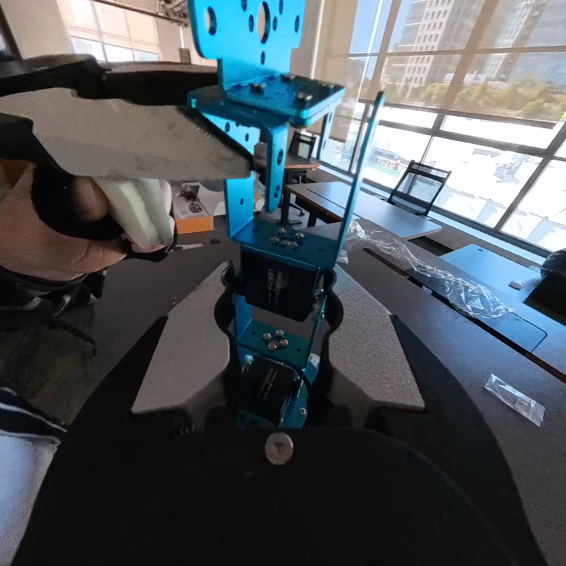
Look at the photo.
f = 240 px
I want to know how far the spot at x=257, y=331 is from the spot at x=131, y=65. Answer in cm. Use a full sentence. Between the spot at x=257, y=331 and the spot at x=131, y=65, the distance is 17.2 cm.
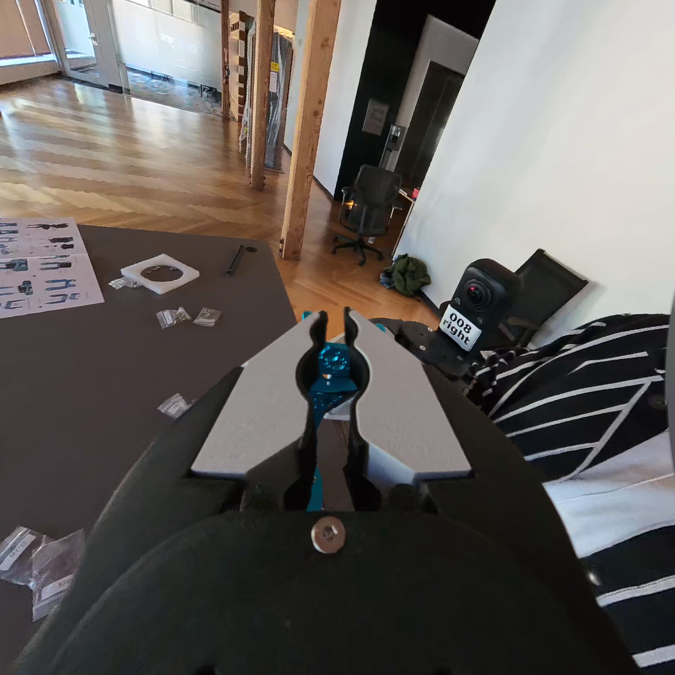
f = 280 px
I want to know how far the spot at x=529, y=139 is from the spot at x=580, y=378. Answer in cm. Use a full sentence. Between the spot at x=529, y=139 and the spot at x=580, y=378, the distance is 255.8 cm.
